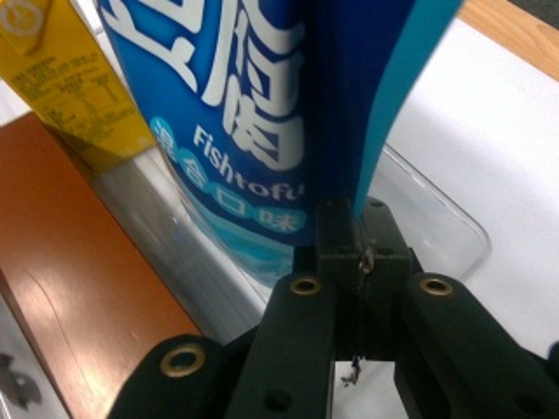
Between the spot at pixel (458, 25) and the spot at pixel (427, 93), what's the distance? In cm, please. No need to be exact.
~8 cm

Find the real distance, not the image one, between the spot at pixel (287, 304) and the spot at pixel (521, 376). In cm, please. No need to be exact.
~4 cm

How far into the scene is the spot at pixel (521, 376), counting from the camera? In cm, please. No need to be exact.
~5 cm

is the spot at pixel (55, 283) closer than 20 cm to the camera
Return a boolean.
True

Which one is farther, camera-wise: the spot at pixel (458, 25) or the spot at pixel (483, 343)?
The spot at pixel (458, 25)

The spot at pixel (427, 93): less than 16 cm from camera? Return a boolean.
False

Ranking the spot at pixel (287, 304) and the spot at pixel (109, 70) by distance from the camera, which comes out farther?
The spot at pixel (109, 70)

